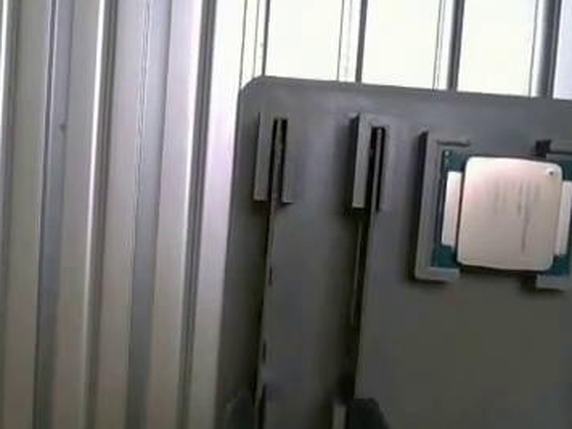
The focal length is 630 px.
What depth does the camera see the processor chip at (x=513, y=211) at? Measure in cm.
Its depth is about 24.6cm.
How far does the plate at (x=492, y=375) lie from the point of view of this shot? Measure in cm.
It's roughly 26.0cm from the lens.
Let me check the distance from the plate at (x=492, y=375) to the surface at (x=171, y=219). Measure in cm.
Best guess: 14.6cm.
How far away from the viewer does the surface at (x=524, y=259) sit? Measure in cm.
Its depth is about 24.7cm.
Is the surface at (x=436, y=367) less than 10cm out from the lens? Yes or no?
no
